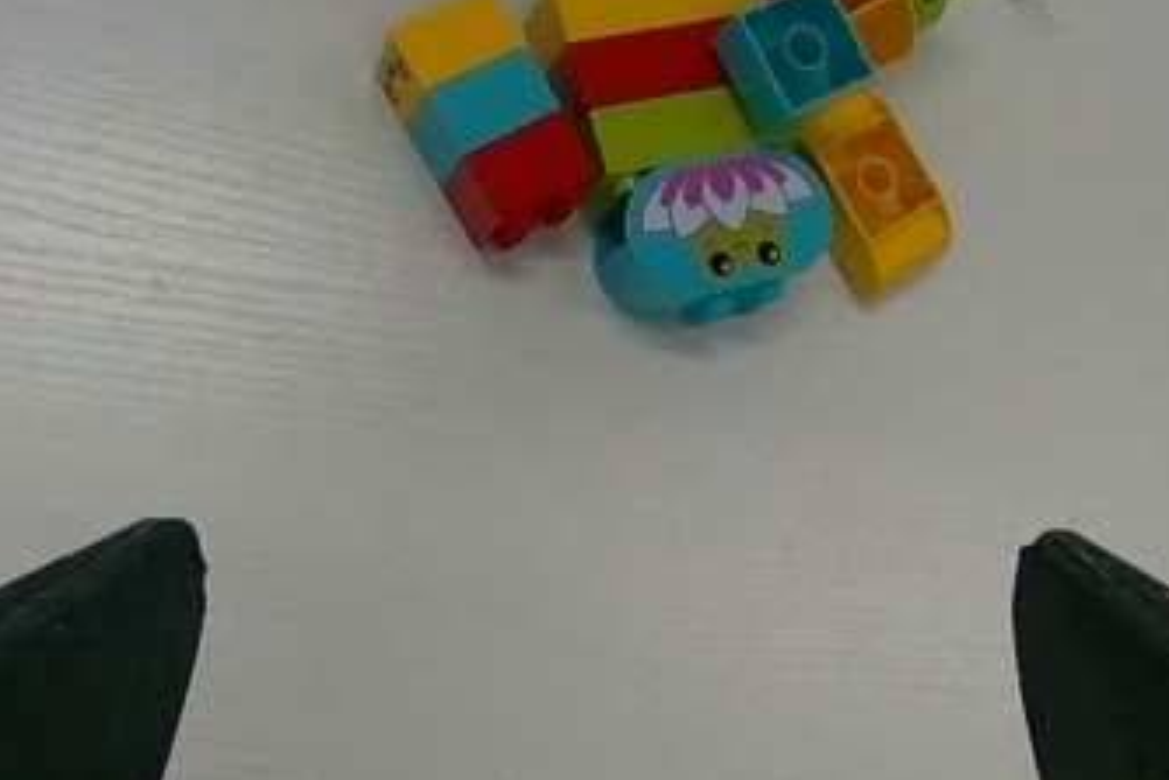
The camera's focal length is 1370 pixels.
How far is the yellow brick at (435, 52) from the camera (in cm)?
37.4
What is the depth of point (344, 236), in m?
0.371
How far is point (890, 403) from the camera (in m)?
0.417
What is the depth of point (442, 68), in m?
0.355
